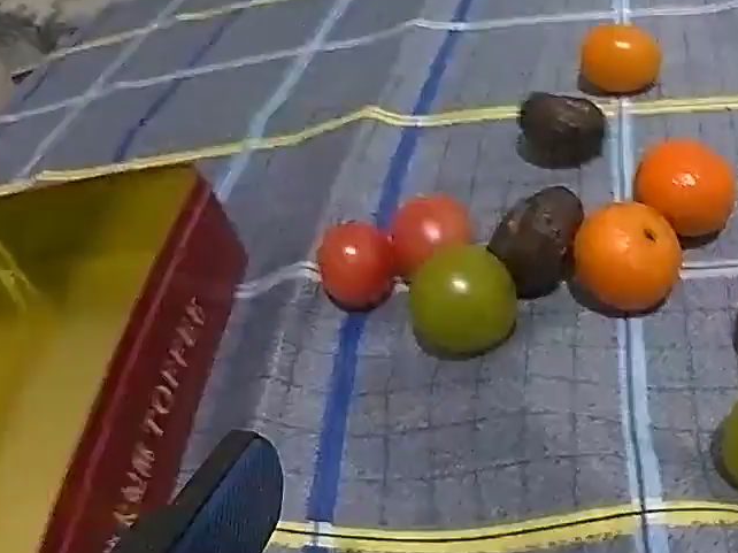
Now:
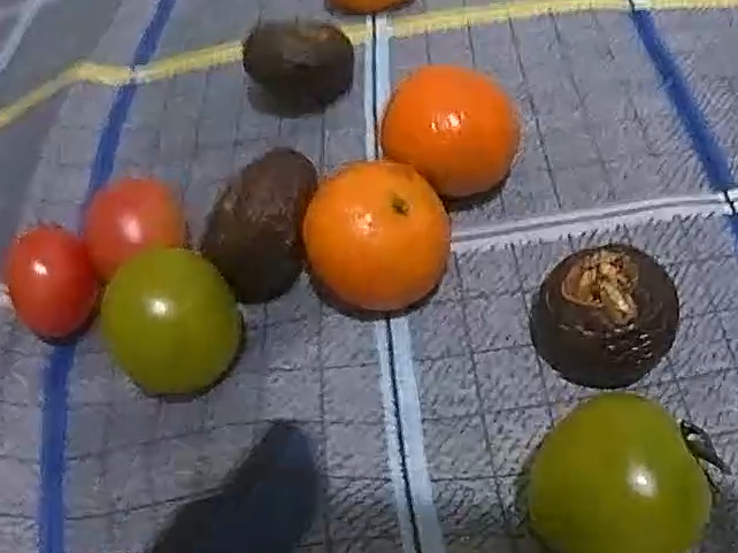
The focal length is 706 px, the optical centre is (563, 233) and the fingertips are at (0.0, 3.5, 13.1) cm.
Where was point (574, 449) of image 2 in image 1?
out of view
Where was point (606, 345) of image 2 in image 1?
out of view
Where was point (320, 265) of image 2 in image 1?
[586, 270]
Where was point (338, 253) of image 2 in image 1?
[602, 262]
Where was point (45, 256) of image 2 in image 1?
[356, 243]
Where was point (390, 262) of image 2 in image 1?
[640, 273]
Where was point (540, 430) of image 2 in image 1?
[733, 403]
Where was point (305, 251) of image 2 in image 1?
[574, 260]
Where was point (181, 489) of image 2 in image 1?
[456, 417]
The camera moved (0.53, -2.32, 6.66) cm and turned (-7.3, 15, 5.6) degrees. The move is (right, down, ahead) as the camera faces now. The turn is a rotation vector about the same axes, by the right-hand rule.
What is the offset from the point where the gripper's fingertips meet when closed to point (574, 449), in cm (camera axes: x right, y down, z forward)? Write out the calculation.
In image 1: out of view, so can't triangulate
Depth ≈ 12.8 cm
Right of the camera ≈ 0.2 cm
Down from the camera ≈ 4.1 cm
Offset = (right, down, depth) - fingertips = (0.2, 4.1, 12.8) - (0.0, 3.5, 13.1) = (0.2, 0.6, -0.3) cm
Between the fingers? yes
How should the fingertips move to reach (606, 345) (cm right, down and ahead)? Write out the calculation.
In image 1: out of view, so can't triangulate
Depth ≈ 15.7 cm
Right of the camera = (x - centre x) × depth / focal length = (606 - 563) × 15.7 / 706 = 1.0 cm
Down from the camera = (y - centre y) × depth / focal length = (345 - 233) × 15.7 / 706 = 2.5 cm
Offset = (right, down, depth) - fingertips = (1.0, 2.5, 15.7) - (0.0, 3.5, 13.1) = (1.0, -1.0, 2.6) cm
Between the fingers? no
